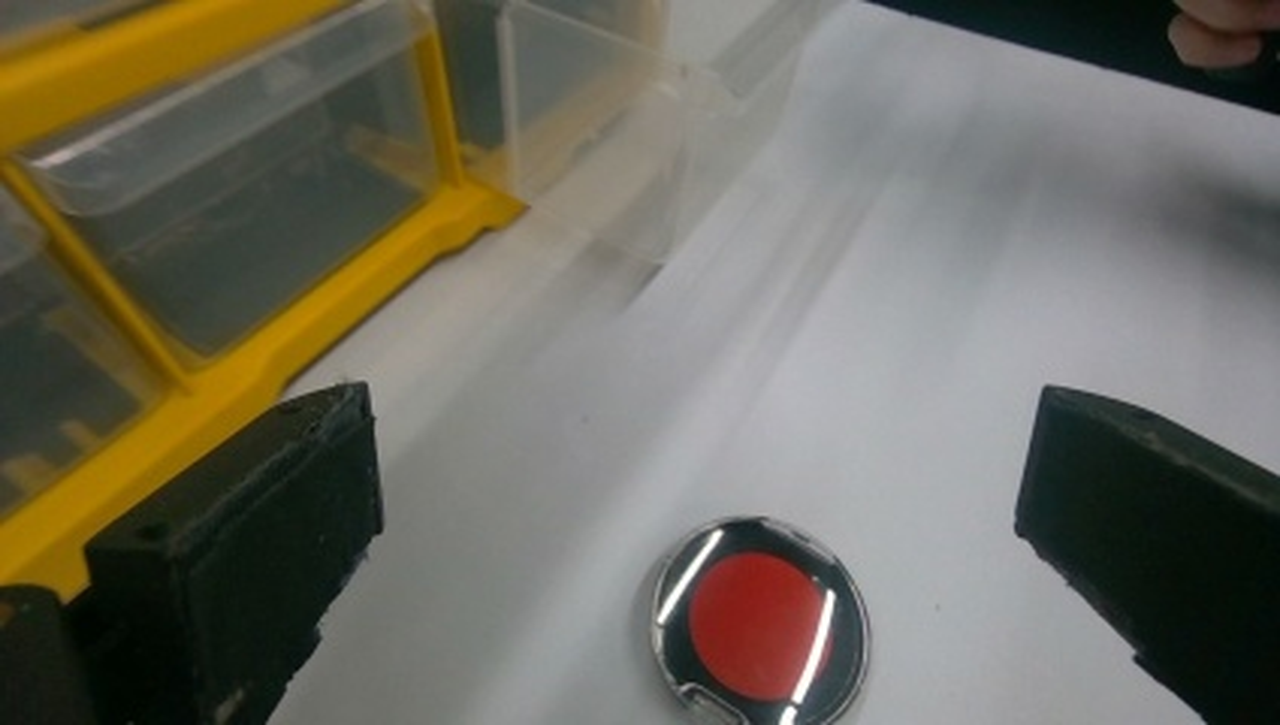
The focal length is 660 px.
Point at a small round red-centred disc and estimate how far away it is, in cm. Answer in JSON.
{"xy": [759, 599], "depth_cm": 18.9}
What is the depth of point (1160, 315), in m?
0.28
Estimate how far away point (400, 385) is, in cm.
23.6
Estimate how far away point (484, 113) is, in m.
0.23
